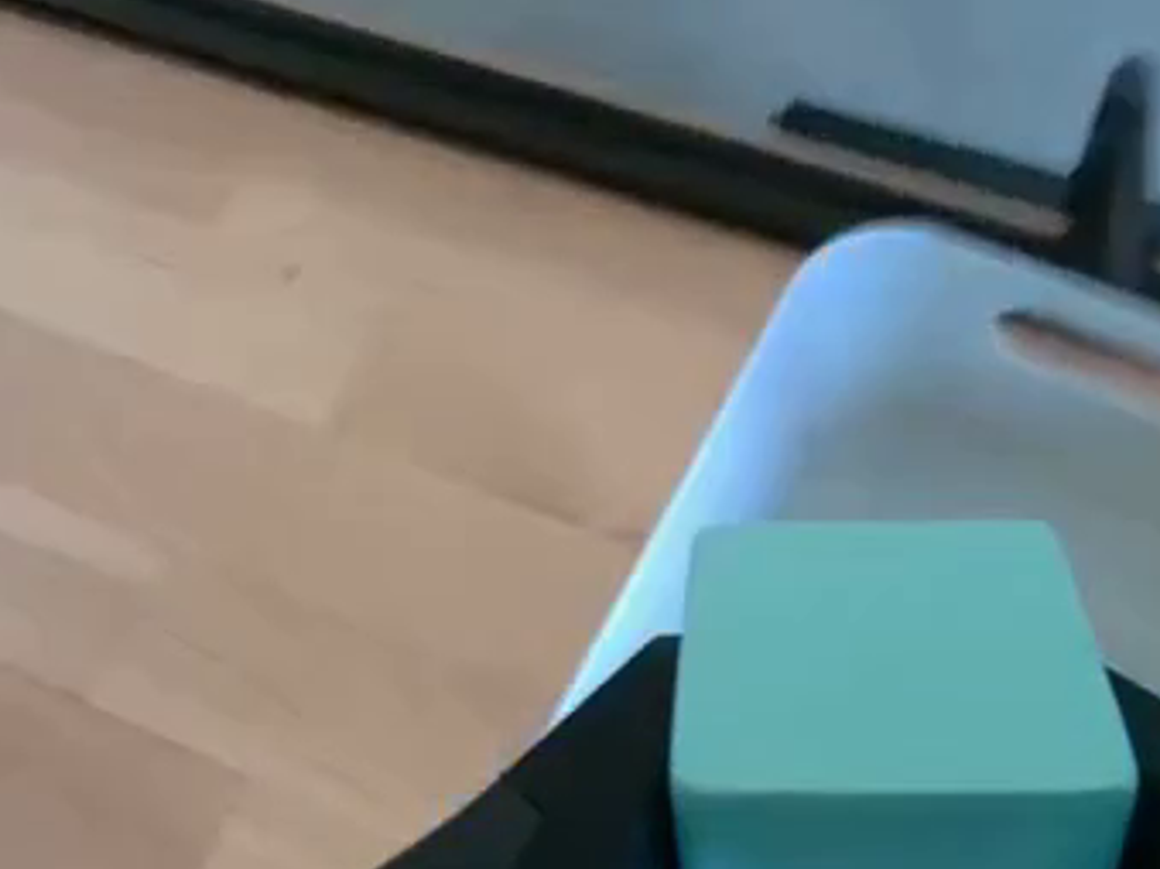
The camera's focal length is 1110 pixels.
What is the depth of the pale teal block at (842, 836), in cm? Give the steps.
Real size ~ 3.0 cm
Endpoints: (679, 836), (1120, 836)
Size in the image = 1120 - 679 = 441 px
Distance = focal length * real size / size in the image = 1110 * 3.0 / 441 = 7.6 cm
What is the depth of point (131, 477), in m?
0.312
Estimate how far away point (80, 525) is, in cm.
30.9
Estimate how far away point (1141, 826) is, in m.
0.076
